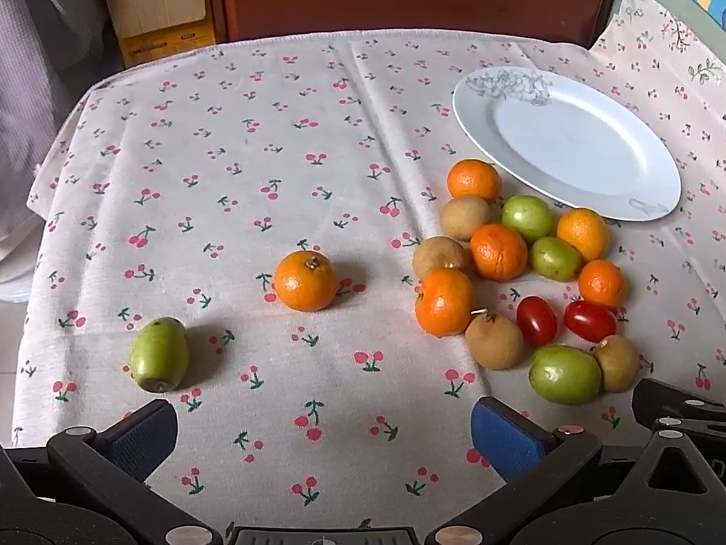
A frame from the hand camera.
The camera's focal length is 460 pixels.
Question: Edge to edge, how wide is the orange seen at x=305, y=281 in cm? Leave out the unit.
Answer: 3.1

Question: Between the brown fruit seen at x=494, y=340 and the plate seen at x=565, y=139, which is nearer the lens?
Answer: brown fruit

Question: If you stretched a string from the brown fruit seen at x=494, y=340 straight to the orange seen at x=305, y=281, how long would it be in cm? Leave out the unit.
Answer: 9.2

